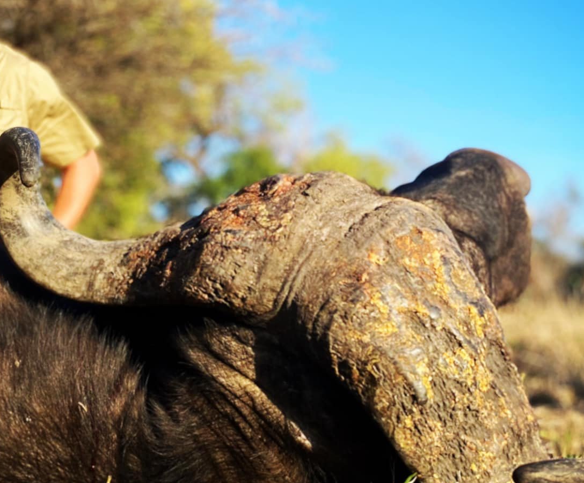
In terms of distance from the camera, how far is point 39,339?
236cm

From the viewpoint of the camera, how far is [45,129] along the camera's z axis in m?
4.68

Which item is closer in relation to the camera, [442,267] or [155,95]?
[442,267]

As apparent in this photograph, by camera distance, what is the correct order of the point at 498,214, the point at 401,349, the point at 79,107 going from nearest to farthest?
the point at 401,349 → the point at 498,214 → the point at 79,107

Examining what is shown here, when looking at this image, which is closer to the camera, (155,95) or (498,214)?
(498,214)

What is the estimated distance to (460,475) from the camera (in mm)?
2174

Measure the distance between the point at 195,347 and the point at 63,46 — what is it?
9.52m

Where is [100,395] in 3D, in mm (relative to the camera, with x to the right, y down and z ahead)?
(-496, 401, 2320)

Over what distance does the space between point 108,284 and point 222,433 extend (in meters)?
0.49

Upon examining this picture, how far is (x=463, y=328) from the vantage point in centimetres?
220

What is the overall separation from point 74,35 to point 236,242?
31.4ft

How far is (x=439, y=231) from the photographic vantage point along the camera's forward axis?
237cm

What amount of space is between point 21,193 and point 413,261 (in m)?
1.04

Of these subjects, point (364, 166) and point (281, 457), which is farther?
point (364, 166)

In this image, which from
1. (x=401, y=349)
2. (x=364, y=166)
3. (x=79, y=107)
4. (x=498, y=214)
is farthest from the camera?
(x=364, y=166)

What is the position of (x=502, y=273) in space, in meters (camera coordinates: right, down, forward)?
(0.66, 0.10, 2.97)

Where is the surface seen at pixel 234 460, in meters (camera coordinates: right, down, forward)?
(-0.15, 0.57, 2.36)

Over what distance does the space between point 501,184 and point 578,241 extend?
21909 millimetres

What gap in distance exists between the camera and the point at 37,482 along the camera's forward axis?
2223 millimetres

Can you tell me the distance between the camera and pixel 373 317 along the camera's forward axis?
84.4 inches

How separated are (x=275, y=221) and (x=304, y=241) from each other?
9 cm

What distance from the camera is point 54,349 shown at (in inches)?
92.8

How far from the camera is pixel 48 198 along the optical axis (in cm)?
589
